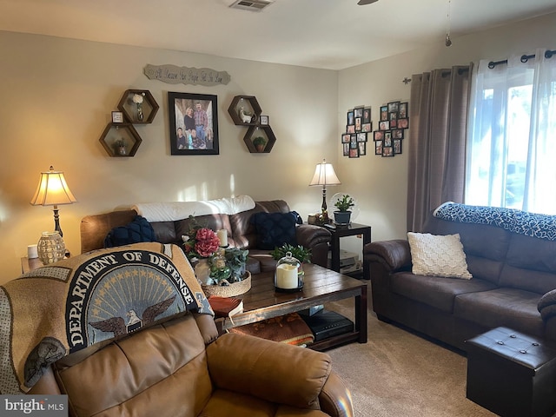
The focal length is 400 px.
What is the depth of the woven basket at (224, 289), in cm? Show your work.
Opposite edges: (205, 294), (251, 278)
Real size ≈ 32.1 cm
Apparent size = √((251 − 205)² + (294 − 278)²) = 49 px
Depth = focal length × real size / apparent size = 400 × 32.1 / 49 = 262.0 cm
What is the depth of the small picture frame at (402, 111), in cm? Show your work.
Opposite edges: (403, 102), (402, 118)
Real size ≈ 17.9 cm
Apparent size = √((403 − 402)² + (118 − 102)²) = 16 px
Depth = focal length × real size / apparent size = 400 × 17.9 / 16 = 447.5 cm
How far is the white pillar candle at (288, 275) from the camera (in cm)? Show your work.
Opposite edges: (286, 263), (286, 289)
Real size ≈ 17.7 cm
Apparent size = 289 − 263 = 26 px
Depth = focal length × real size / apparent size = 400 × 17.7 / 26 = 272.3 cm
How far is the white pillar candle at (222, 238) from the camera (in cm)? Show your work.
Opposite edges: (221, 229), (224, 247)
Real size ≈ 13.5 cm
Apparent size = √((224 − 221)² + (247 − 229)²) = 18 px
Depth = focal length × real size / apparent size = 400 × 13.5 / 18 = 300.0 cm
